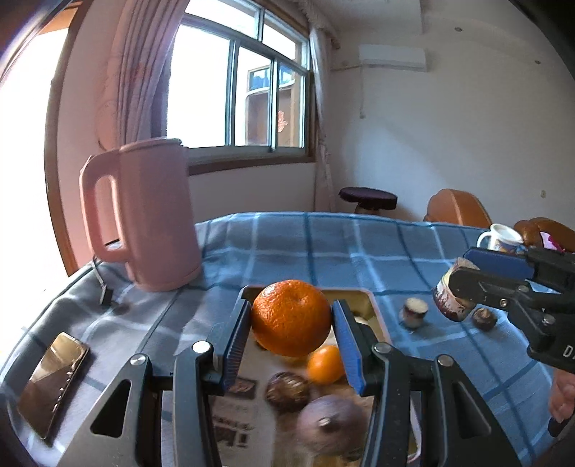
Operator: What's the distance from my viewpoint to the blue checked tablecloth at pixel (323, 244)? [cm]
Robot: 41.9 cm
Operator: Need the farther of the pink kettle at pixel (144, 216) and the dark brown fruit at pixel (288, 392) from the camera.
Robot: The pink kettle
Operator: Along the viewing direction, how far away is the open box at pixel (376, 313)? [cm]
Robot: 21.2 cm
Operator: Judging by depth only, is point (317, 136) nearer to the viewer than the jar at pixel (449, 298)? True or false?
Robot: False
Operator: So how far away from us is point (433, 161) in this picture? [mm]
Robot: 1962 mm
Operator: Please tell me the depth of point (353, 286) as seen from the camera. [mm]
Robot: 334 mm
